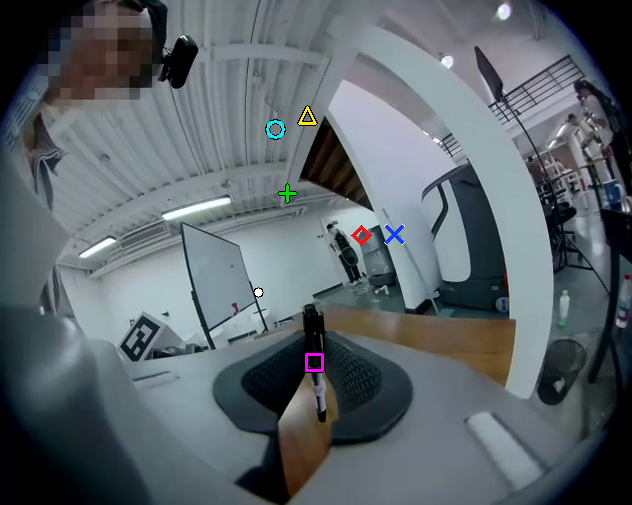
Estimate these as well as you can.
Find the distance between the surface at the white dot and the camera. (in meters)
3.33 m.
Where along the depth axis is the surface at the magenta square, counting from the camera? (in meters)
0.10 m.
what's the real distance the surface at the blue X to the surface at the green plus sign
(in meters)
2.41 m.
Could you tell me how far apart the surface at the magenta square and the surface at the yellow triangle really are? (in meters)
2.11 m.
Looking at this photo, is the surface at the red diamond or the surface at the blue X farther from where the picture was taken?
The surface at the red diamond.
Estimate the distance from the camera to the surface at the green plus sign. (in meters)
2.92 m.
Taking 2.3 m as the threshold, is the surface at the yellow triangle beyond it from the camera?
No.
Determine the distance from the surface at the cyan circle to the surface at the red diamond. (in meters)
2.21 m.
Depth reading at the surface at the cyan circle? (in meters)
1.63 m.
